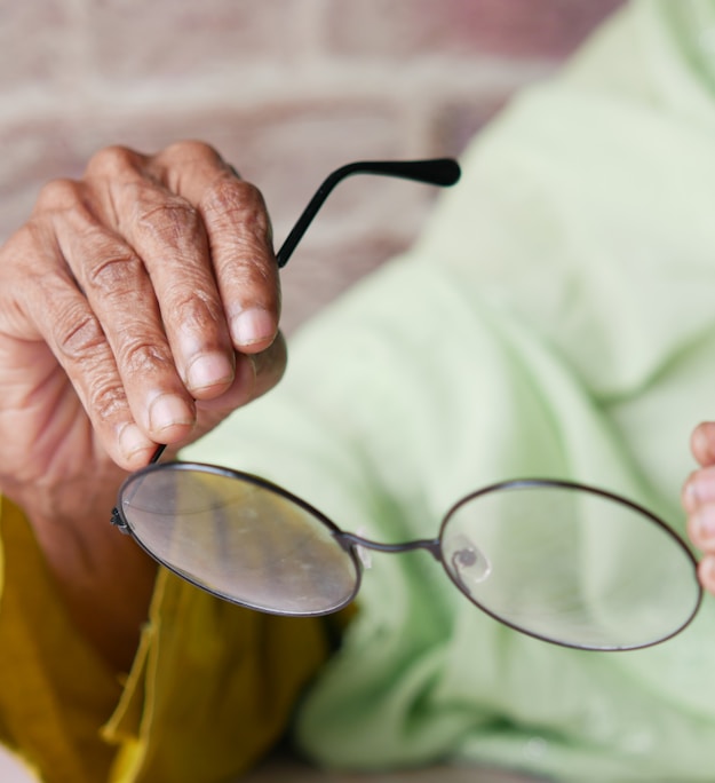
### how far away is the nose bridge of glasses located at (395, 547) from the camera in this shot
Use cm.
Its depth is about 27.8 cm.

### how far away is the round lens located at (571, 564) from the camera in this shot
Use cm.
Its depth is about 31.9 cm.

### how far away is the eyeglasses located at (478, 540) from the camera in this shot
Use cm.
Its depth is about 29.8 cm.

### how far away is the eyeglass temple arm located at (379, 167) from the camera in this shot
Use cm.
Its depth is about 27.5 cm.

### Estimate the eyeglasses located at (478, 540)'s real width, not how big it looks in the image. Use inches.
The eyeglasses located at (478, 540): about 4.5 in.

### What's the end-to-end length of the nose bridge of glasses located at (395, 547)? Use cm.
close to 1.9 cm

